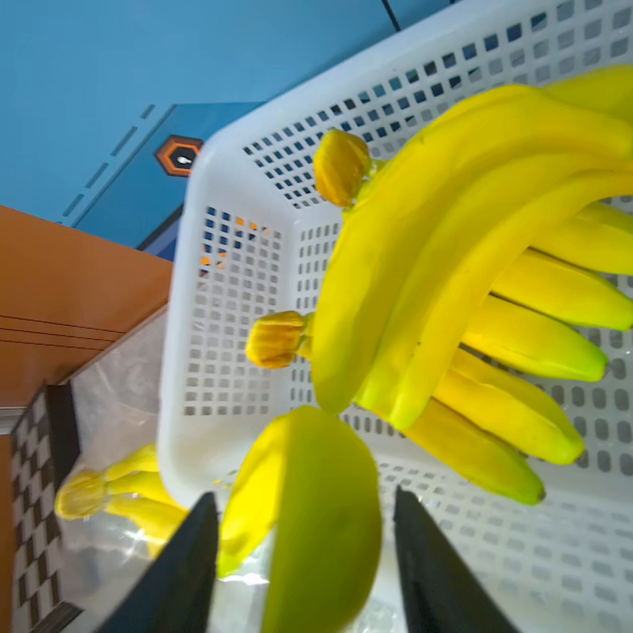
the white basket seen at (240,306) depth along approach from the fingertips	8.8 inches.
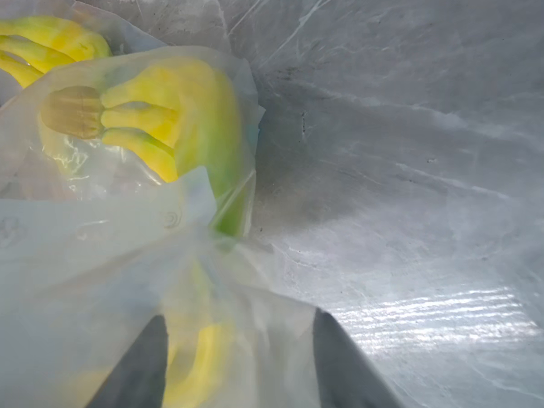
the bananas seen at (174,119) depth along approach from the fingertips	3.9 inches.
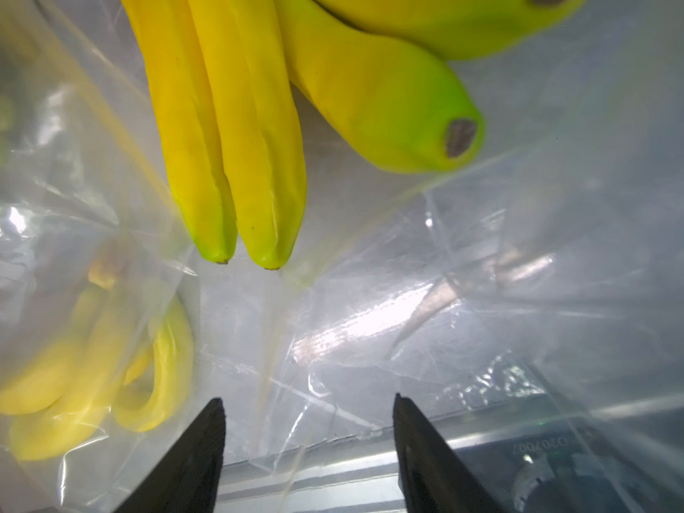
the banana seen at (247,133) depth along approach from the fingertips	2.1 inches.
